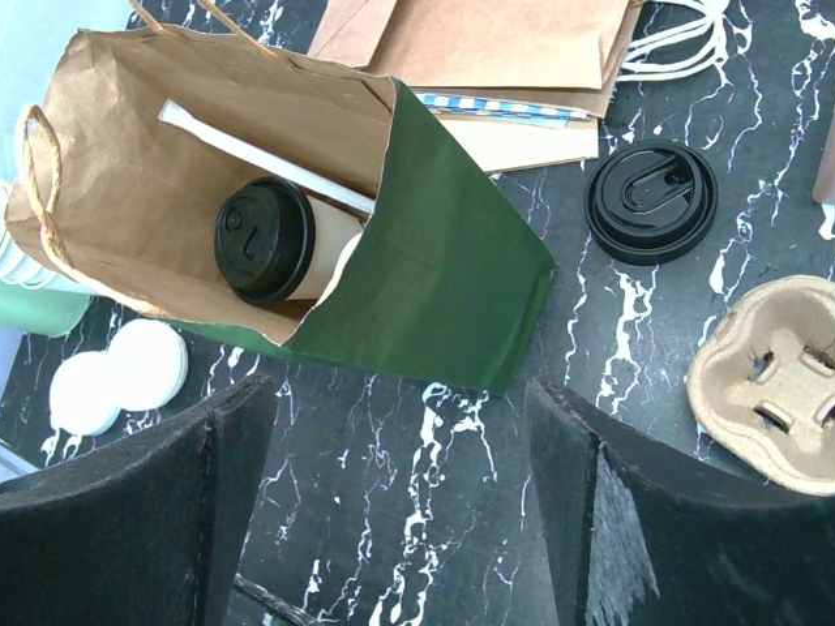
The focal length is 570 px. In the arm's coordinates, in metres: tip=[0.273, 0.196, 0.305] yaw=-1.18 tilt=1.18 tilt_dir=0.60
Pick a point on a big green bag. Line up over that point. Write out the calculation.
Big green bag: at (425, 316)
Where the gripper would land: (590, 436)
Error right in the picture ~ -0.046 m
Error up in the picture ~ 0.052 m
Picture right, in the arm's axes = (cos(yaw), sin(yaw)) = (cos(-1.18), sin(-1.18)) = (0.381, -0.925)
Picture up, in the arm's axes = (-sin(yaw), cos(yaw)) = (0.925, 0.381)
Move = error right * picture right + error up * picture up = -0.046 * (0.381, -0.925) + 0.052 * (0.925, 0.381) = (0.031, 0.062) m
Target = tip + move = (0.273, 0.196) + (0.031, 0.062) = (0.304, 0.258) m
Length of the move = sqrt(0.031**2 + 0.062**2) = 0.069 m
Already lined up (within 0.02 m)? 0.069 >= 0.02, so no
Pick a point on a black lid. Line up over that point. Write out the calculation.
Black lid: at (652, 185)
Where the gripper would land: (590, 436)
Error right in the picture ~ 0.061 m
Error up in the picture ~ 0.167 m
Picture right, in the arm's axes = (cos(yaw), sin(yaw)) = (cos(-1.18), sin(-1.18)) = (0.381, -0.925)
Picture up, in the arm's axes = (-sin(yaw), cos(yaw)) = (0.925, 0.381)
Move = error right * picture right + error up * picture up = 0.061 * (0.381, -0.925) + 0.167 * (0.925, 0.381) = (0.178, 0.007) m
Target = tip + move = (0.273, 0.196) + (0.178, 0.007) = (0.451, 0.203) m
Length of the move = sqrt(0.178**2 + 0.007**2) = 0.178 m
Already lined up (within 0.02 m)? 0.178 >= 0.02, so no
